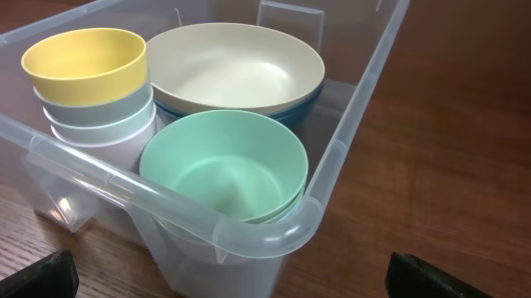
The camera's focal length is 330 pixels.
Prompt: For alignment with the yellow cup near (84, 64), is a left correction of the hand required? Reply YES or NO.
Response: YES.

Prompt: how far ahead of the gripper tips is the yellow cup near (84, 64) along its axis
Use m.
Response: Estimated 0.168 m.

